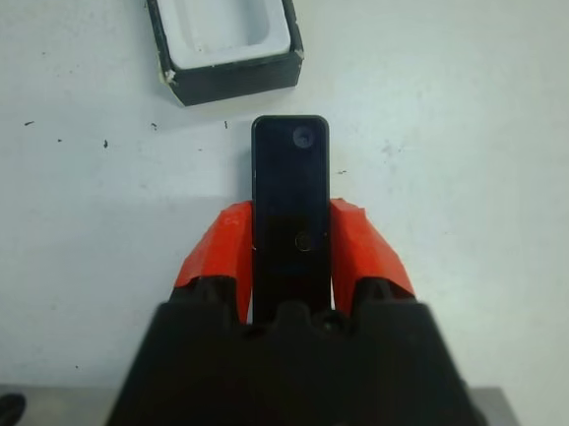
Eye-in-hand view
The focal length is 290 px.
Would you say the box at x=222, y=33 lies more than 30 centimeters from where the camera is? No
